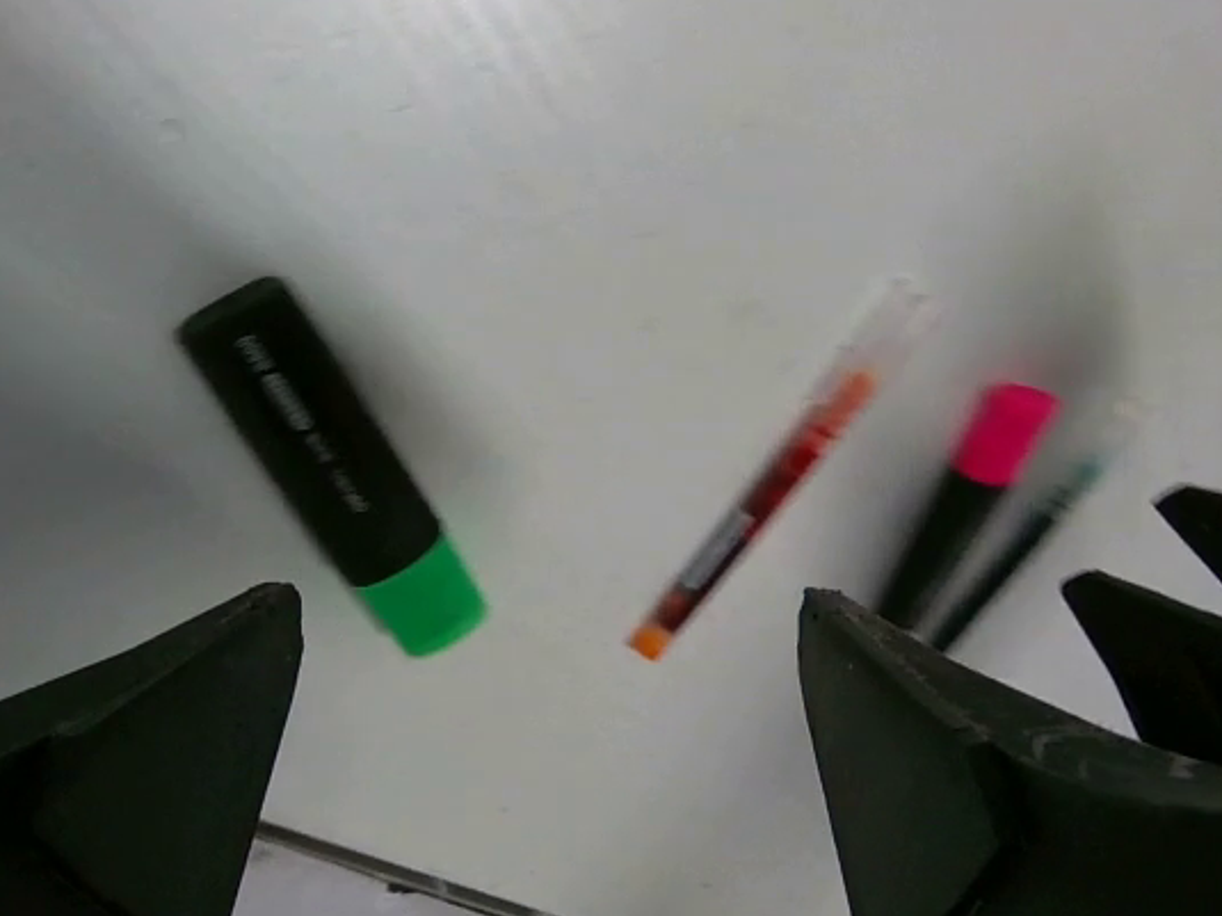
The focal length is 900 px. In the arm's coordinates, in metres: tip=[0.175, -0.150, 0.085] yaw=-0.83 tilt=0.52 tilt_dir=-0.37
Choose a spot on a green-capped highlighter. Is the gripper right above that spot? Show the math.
Green-capped highlighter: pixel (332, 471)
Where the gripper would land: (398, 387)
Offset right in the image ~ -0.021 m
Offset up in the image ~ -0.008 m
Image right, in the arm's axes = (cos(yaw), sin(yaw)) = (cos(-0.83), sin(-0.83)) = (0.675, -0.738)
Image up, in the arm's axes = (-sin(yaw), cos(yaw)) = (0.738, 0.675)
Move = offset right * image right + offset up * image up = -0.021 * (0.675, -0.738) + (-0.008) * (0.738, 0.675) = (-0.020, 0.010) m
Goal = tip + move = (0.175, -0.150) + (-0.020, 0.010) = (0.155, -0.140) m
Distance to move = sqrt((-0.020)**2 + 0.010**2) = 0.022 m
Lined up (within 0.02 m)? 0.022 >= 0.02, so no
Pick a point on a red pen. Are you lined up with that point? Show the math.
Red pen: pixel (777, 471)
Where the gripper would land: (398, 387)
Offset right in the image ~ 0.112 m
Offset up in the image ~ -0.057 m
Image right, in the arm's axes = (cos(yaw), sin(yaw)) = (cos(-0.83), sin(-0.83)) = (0.675, -0.738)
Image up, in the arm's axes = (-sin(yaw), cos(yaw)) = (0.738, 0.675)
Move = offset right * image right + offset up * image up = 0.112 * (0.675, -0.738) + (-0.057) * (0.738, 0.675) = (0.034, -0.121) m
Goal = tip + move = (0.175, -0.150) + (0.034, -0.121) = (0.209, -0.271) m
Distance to move = sqrt(0.034**2 + (-0.121)**2) = 0.126 m
Lined up (within 0.02 m)? 0.126 >= 0.02, so no
